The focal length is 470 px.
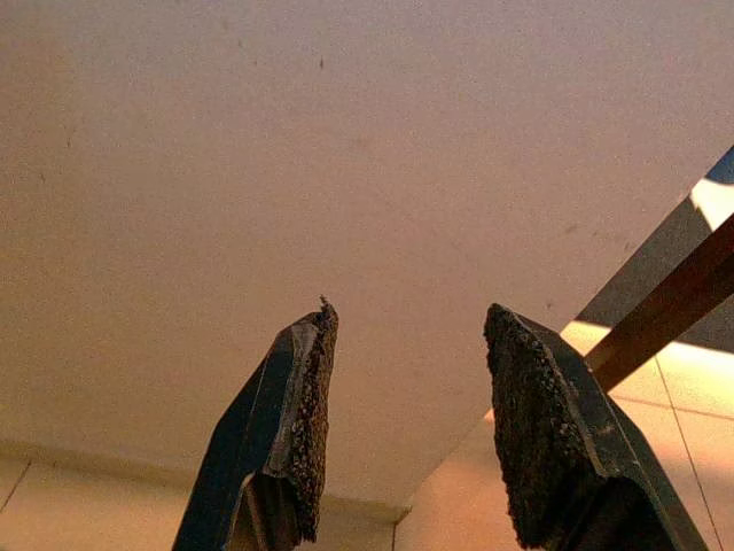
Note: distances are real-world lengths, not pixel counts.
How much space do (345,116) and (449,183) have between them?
0.232ft

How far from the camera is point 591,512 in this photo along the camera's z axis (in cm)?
7.0

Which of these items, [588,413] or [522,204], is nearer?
[588,413]

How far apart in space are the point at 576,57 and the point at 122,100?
0.763 ft

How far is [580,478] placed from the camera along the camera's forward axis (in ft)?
0.223

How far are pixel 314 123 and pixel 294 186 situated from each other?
1.77 inches

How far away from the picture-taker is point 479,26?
21.0 centimetres

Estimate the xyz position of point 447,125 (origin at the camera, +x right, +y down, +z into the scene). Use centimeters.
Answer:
(4.3, -7.6, 24.6)

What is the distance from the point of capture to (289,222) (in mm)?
302

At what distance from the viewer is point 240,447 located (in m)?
0.072

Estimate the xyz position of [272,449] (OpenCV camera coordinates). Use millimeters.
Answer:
(-14, 27, 70)

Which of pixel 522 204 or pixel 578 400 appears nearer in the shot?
pixel 578 400

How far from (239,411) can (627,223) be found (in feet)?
0.903

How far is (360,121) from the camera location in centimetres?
24.8

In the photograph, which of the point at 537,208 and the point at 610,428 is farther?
the point at 537,208

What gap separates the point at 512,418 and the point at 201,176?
24.7cm

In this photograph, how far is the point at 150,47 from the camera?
9.02 inches

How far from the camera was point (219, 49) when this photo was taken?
0.227 meters

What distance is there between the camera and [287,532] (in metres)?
0.076

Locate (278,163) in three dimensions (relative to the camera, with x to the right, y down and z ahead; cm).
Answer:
(-5.2, -6.2, 27.1)

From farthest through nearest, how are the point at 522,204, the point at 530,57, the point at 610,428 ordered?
the point at 522,204 → the point at 530,57 → the point at 610,428

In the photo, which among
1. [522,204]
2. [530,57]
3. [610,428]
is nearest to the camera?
[610,428]

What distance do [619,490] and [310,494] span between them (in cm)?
4.6
